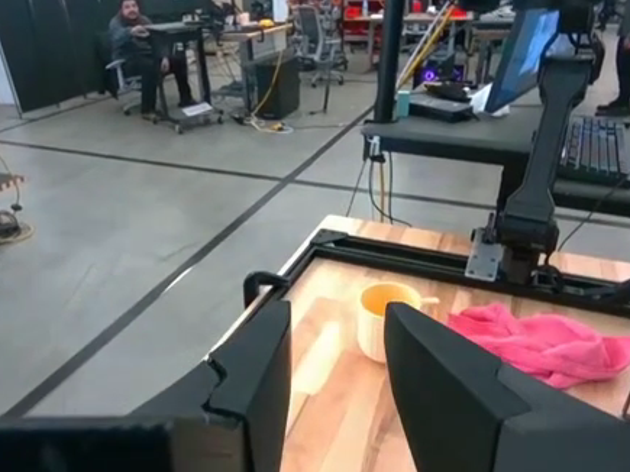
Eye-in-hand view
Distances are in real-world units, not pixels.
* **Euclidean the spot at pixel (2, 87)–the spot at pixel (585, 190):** 5.85 m.
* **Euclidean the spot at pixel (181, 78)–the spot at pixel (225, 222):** 2.42 m.
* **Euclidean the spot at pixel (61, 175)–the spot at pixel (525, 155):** 3.59 m.
